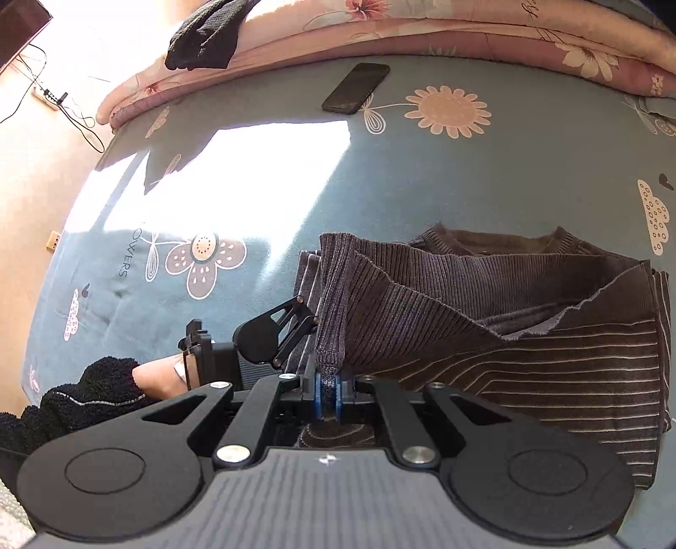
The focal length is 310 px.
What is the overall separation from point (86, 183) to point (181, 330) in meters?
0.81

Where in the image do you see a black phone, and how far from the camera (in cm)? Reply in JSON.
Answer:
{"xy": [357, 87], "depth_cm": 51.4}

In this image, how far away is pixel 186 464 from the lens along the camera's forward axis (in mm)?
51

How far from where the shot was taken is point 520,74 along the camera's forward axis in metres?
0.43

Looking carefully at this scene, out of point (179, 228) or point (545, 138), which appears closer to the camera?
point (545, 138)

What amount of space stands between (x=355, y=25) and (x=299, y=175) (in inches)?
14.62

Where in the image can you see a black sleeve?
[88,392]

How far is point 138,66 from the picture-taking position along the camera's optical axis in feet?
2.07

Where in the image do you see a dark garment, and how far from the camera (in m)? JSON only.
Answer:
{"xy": [207, 33], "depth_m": 0.472}

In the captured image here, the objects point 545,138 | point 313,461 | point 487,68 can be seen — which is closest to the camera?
point 313,461

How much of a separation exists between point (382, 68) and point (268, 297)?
506 mm

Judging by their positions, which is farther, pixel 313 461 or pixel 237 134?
pixel 237 134

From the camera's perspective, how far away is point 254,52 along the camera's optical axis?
56.7 cm

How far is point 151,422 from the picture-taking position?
0.206ft

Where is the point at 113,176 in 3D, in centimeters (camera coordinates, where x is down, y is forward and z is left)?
(-33.5, 72.1, 62.8)

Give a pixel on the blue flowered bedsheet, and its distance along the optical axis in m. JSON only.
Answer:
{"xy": [295, 178], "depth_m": 0.482}

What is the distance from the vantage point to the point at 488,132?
407 mm

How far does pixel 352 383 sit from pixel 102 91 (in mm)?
1866

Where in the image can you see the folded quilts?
(464, 30)

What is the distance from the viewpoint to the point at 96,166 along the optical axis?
818 millimetres

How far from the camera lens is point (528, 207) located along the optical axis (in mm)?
352

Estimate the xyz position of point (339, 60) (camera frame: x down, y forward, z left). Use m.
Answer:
(-0.519, 0.568, -0.025)
